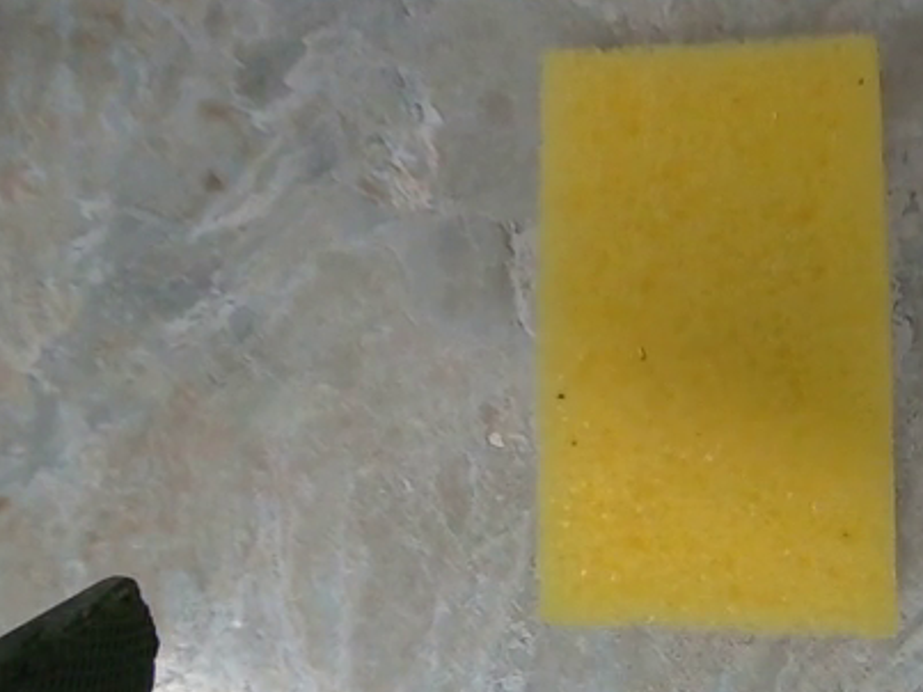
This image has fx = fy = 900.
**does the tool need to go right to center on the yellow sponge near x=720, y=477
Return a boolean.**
True

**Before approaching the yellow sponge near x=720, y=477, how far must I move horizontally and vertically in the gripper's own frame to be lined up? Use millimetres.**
Right 26 millimetres, down 32 millimetres.

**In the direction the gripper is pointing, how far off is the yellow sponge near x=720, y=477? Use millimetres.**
Roughly 67 millimetres.

